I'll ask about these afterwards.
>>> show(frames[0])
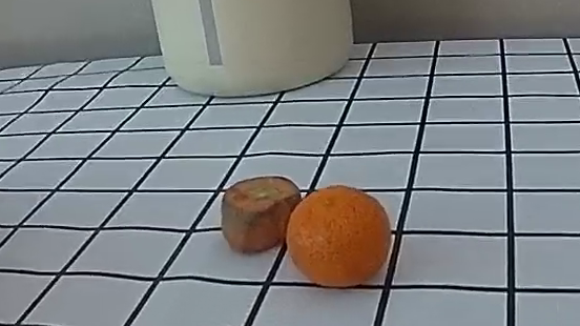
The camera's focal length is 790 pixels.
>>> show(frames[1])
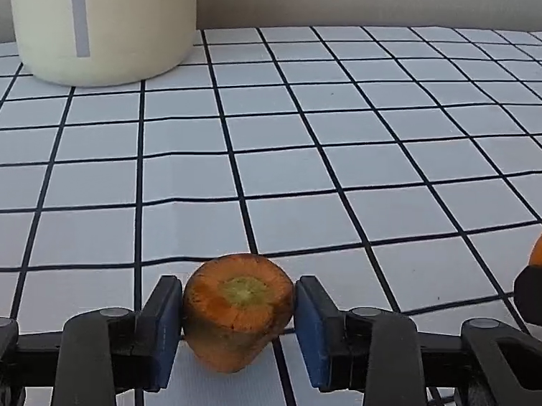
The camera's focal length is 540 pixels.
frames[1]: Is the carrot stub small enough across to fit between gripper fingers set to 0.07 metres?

Yes

